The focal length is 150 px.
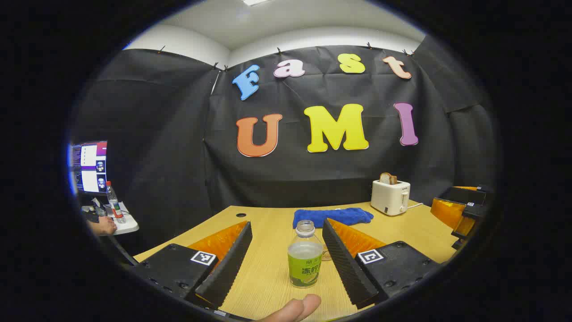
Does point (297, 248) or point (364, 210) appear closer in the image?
point (297, 248)

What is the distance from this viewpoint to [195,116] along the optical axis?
2.475 ft

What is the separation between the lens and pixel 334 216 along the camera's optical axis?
535 millimetres

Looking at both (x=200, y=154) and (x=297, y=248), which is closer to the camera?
(x=297, y=248)

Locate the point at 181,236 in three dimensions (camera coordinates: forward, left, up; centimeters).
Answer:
(34.3, 38.4, -30.7)

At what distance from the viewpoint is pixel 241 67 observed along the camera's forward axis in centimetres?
85.1

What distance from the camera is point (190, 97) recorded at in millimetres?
699

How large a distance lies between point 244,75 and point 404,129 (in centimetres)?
115.0

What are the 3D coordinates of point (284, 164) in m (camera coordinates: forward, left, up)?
(0.744, 0.007, -0.010)

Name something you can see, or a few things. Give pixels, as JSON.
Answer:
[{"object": "water bottle", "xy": [304, 257]}, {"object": "coaster", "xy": [326, 256]}, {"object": "wooden table", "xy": [402, 230]}]

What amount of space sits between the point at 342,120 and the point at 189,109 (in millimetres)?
941

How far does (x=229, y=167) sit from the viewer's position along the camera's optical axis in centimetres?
80.4

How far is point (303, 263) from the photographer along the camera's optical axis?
16.7 cm

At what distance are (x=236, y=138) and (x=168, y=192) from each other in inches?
21.82

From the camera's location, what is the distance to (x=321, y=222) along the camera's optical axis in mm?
501

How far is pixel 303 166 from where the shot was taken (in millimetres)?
722

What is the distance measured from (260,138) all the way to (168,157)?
1.850 feet

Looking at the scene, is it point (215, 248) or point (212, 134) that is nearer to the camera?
point (215, 248)
